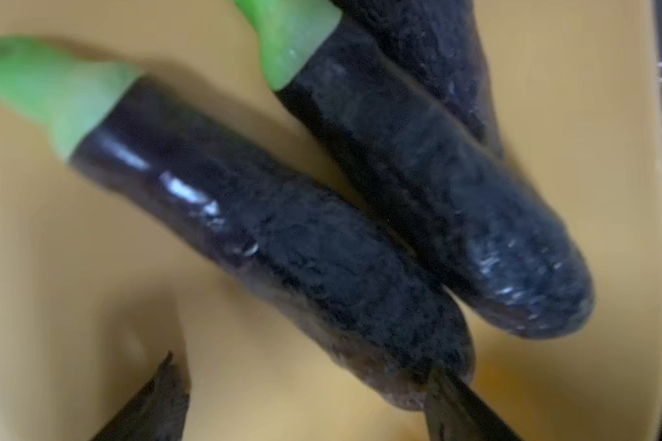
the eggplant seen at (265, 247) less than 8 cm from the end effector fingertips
yes
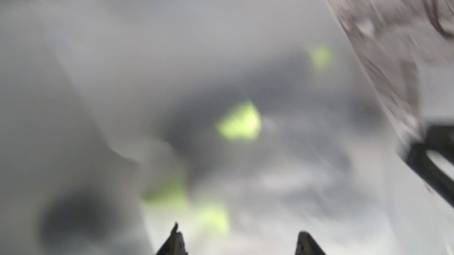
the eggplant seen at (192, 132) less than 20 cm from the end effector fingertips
yes
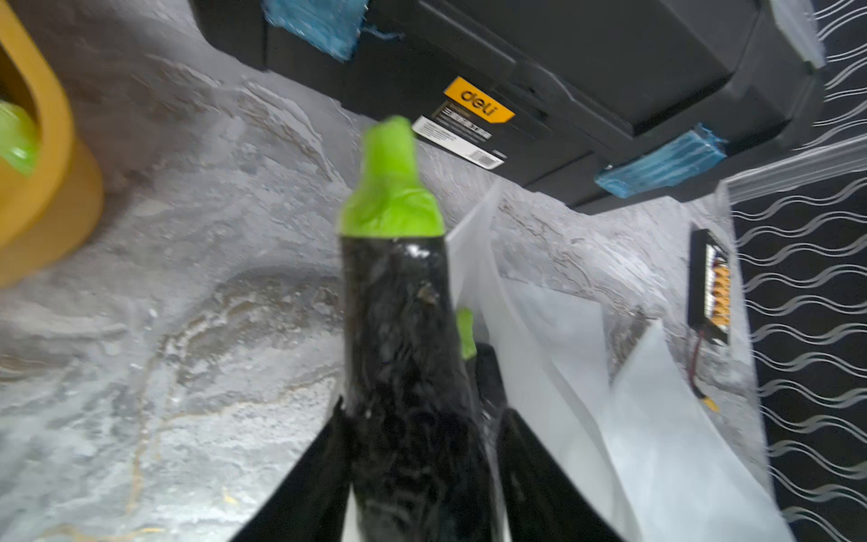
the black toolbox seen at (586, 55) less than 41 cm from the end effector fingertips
yes
